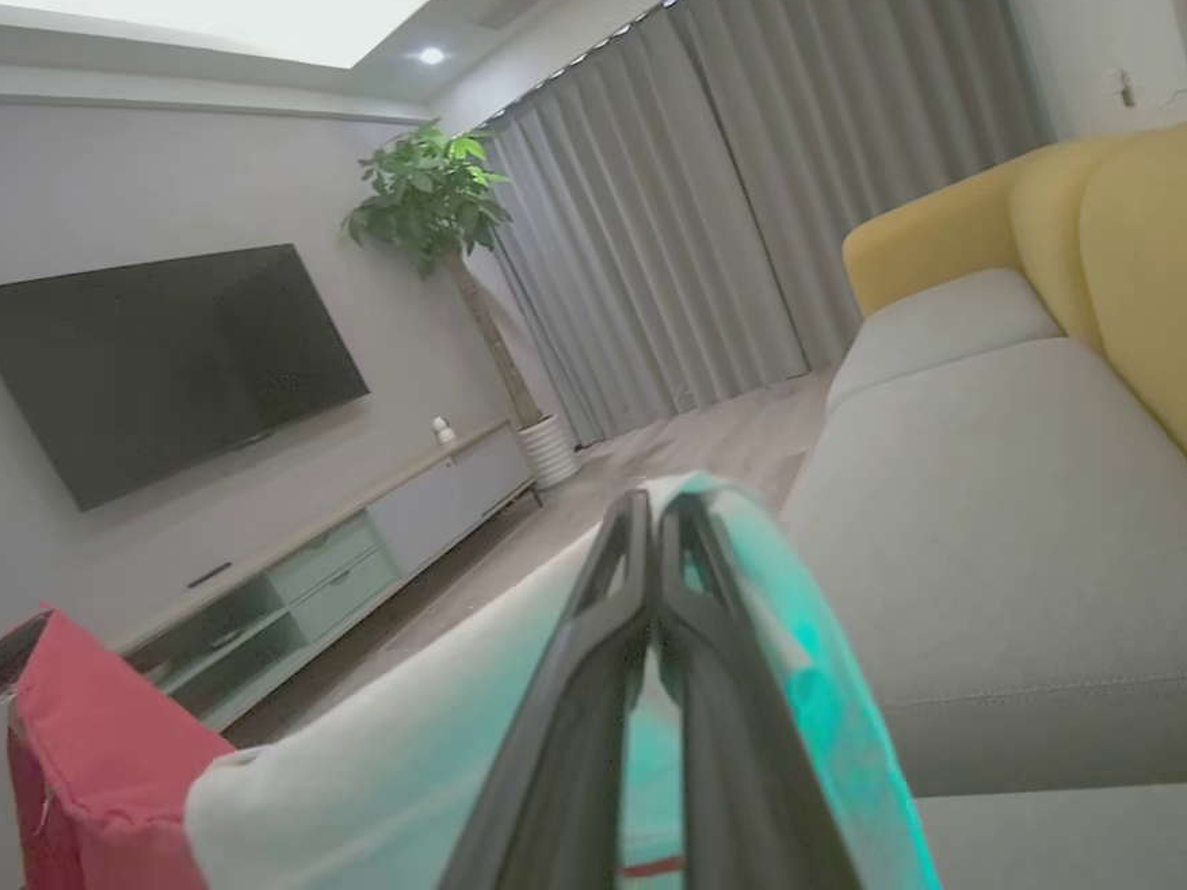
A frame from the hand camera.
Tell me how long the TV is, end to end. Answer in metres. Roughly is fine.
1.2
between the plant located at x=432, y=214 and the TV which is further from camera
plant
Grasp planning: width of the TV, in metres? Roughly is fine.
0.7
